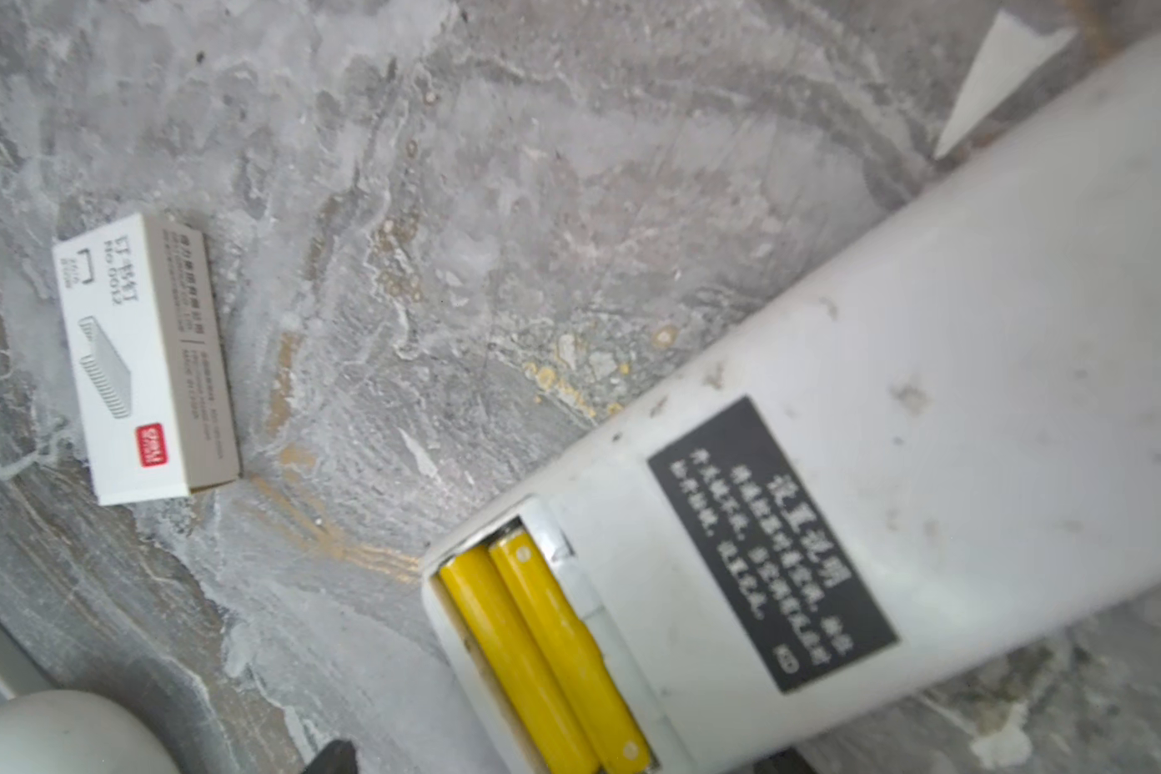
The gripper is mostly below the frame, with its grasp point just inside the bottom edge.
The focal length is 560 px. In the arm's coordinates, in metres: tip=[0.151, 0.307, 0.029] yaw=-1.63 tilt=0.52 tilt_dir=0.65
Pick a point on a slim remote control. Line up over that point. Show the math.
Slim remote control: at (1005, 350)
Going straight down, the gripper lands at: (545, 770)
Gap right in the image ≈ 0.061 m
Gap up in the image ≈ 0.064 m
Image right, in the arm's axes = (cos(yaw), sin(yaw)) = (cos(-1.63), sin(-1.63)) = (-0.059, -0.998)
Image up, in the arm's axes = (-sin(yaw), cos(yaw)) = (0.998, -0.059)
Move = gap right * image right + gap up * image up = 0.061 * (-0.059, -0.998) + 0.064 * (0.998, -0.059) = (0.060, -0.065) m
Target = tip + move = (0.151, 0.307) + (0.060, -0.065) = (0.211, 0.242) m
Length of the move = sqrt(0.060^2 + (-0.065)^2) = 0.088 m
Lined up before moving (within 0.02 m)? 0.088 >= 0.02, so no
